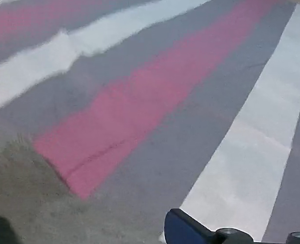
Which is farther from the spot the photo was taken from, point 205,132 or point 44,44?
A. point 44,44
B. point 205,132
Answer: A
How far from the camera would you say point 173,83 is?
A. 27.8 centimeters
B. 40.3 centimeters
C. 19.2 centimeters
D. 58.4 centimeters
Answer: A
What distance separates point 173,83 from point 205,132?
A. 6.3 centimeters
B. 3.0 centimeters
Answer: A
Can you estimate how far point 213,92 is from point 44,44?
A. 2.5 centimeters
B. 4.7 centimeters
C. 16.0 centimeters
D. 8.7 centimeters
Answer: C
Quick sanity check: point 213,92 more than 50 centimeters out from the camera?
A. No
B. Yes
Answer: A
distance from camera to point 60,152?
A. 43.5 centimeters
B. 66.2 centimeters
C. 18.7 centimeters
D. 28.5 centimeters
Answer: C
